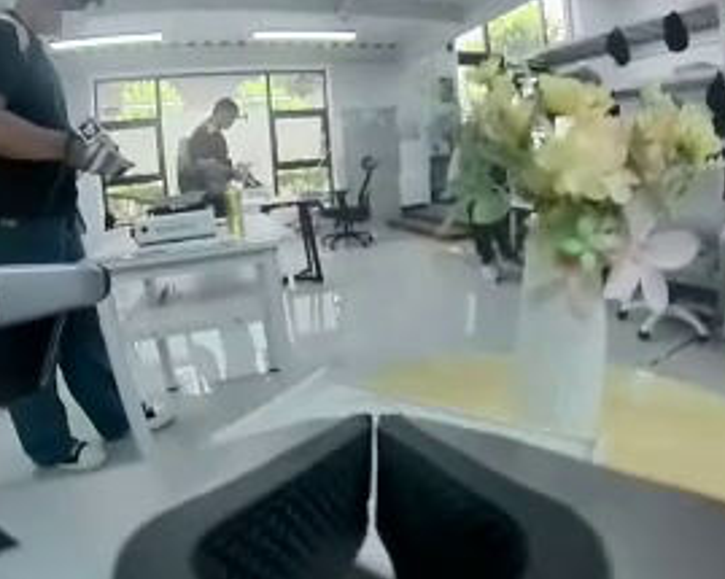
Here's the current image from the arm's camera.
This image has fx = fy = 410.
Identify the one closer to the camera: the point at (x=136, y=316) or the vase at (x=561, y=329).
Looks like the vase at (x=561, y=329).
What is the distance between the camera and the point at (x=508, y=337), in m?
That's 2.42 metres.
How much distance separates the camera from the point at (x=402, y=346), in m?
Somewhere near 2.49 metres.
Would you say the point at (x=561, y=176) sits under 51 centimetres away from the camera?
Yes
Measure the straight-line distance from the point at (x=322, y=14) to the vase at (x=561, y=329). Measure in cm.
~479 centimetres
